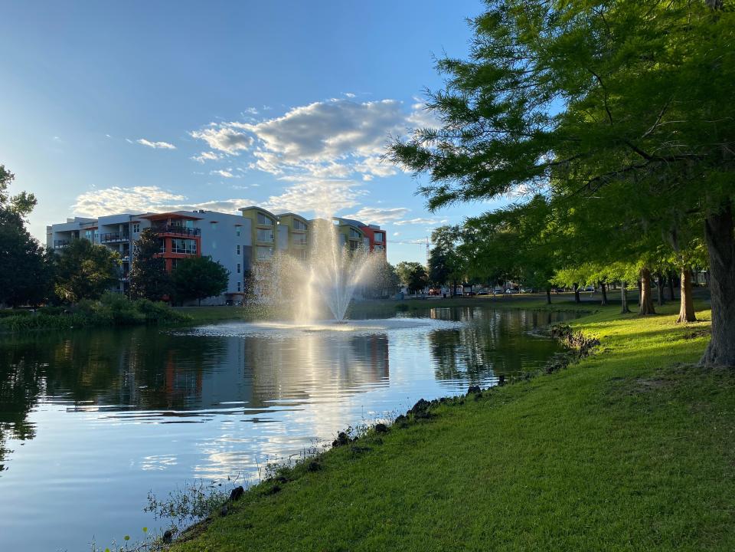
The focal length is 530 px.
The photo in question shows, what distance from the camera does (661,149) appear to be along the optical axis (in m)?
8.83

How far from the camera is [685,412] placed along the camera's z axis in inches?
350

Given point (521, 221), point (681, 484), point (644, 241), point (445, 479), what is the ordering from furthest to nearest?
1. point (644, 241)
2. point (521, 221)
3. point (445, 479)
4. point (681, 484)

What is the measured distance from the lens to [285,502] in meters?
7.58

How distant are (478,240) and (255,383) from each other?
12.6 m

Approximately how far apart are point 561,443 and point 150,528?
634cm

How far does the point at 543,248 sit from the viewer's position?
340 inches

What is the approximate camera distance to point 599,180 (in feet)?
29.7

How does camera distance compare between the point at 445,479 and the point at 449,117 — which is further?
the point at 449,117

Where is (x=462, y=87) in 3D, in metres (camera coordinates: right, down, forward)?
(1.59, -3.15, 8.91)

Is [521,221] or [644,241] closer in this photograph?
[521,221]

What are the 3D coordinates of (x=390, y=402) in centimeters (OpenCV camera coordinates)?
(66, 369, 1555)

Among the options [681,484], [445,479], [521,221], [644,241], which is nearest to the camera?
[681,484]

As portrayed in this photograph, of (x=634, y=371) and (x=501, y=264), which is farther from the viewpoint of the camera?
(x=634, y=371)

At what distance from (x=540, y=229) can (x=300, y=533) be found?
5.81 m

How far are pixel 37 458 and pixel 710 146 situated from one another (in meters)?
14.1

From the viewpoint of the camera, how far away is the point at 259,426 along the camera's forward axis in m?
13.2

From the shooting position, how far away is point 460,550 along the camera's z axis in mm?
5508

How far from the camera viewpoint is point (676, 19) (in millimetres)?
9586

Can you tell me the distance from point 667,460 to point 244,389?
14.2m

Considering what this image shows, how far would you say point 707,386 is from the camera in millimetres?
10078

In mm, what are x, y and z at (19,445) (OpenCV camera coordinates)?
(-7982, 3890, 12242)

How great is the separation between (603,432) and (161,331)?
42912 millimetres
